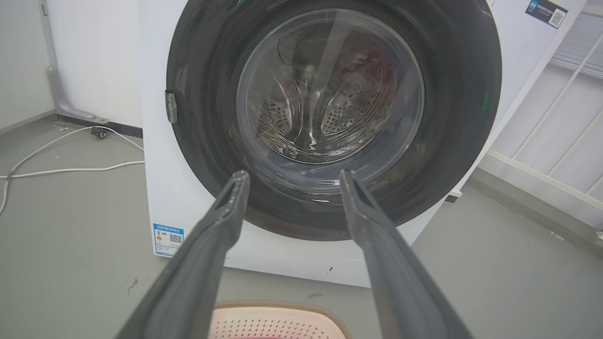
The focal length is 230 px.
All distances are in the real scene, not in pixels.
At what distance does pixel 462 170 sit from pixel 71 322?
2.684 ft

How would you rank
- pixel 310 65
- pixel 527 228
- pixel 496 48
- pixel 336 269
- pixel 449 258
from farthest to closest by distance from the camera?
pixel 527 228, pixel 449 258, pixel 336 269, pixel 310 65, pixel 496 48

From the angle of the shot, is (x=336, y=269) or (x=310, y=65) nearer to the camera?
(x=310, y=65)

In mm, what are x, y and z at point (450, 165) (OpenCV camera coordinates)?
(254, 4, 384)

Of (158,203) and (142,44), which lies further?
(158,203)

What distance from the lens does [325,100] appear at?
1.431ft

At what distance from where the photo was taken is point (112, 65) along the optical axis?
2.908 ft

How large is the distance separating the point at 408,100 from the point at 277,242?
0.417m

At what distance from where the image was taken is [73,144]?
0.903 metres

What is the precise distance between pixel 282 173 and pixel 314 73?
0.649 ft

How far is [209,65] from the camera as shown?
1.072 ft

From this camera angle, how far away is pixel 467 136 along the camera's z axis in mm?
356

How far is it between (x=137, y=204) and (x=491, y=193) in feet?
6.346

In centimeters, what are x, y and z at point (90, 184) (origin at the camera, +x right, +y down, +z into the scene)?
(-72.1, 7.6, 76.0)

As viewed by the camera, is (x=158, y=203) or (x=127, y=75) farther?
(x=127, y=75)

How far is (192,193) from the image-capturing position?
0.476m

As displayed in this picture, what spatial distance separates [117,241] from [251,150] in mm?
515

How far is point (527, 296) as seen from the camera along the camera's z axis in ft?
2.626

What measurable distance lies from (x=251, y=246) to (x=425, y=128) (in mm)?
458

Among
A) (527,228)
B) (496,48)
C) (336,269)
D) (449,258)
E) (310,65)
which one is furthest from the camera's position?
(527,228)

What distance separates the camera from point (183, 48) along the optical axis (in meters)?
0.313

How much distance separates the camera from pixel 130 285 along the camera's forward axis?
532 mm

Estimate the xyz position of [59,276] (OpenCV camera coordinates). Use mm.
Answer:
(-567, 270, 502)
